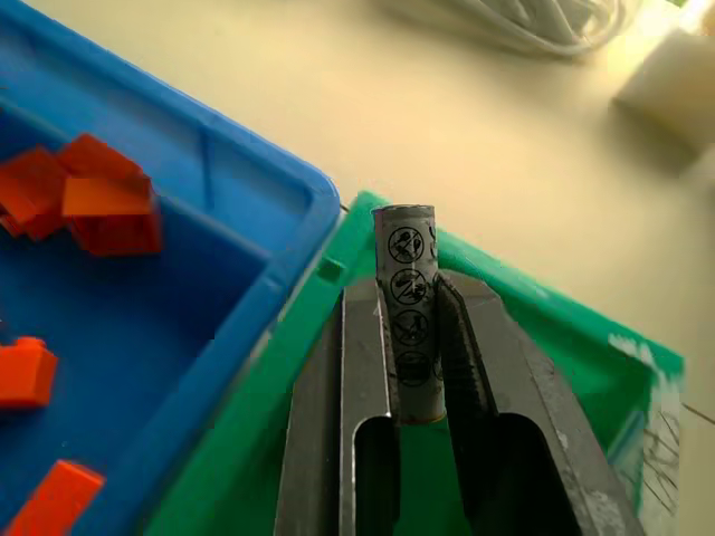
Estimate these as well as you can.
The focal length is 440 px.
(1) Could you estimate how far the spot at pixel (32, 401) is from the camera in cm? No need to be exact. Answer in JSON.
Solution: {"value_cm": 15}
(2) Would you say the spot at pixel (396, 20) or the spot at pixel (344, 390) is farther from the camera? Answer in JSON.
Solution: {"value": "spot at pixel (396, 20)"}
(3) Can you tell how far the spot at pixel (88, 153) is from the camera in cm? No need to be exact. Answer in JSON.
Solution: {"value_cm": 18}
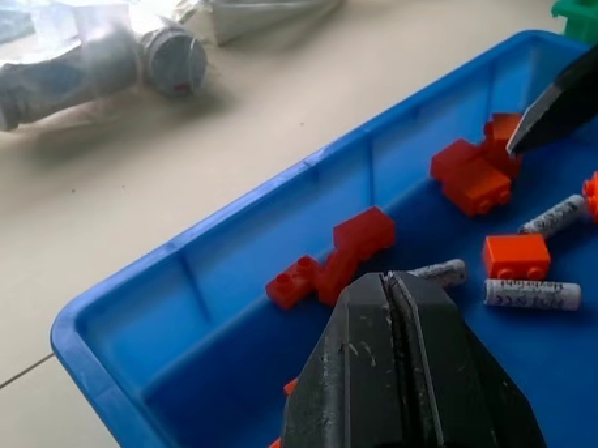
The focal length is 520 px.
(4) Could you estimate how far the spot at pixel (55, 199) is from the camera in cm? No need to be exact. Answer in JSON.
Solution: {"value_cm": 34}
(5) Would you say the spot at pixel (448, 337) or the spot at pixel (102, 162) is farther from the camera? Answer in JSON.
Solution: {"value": "spot at pixel (102, 162)"}
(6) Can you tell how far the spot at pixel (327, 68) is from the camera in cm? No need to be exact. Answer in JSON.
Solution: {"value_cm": 43}
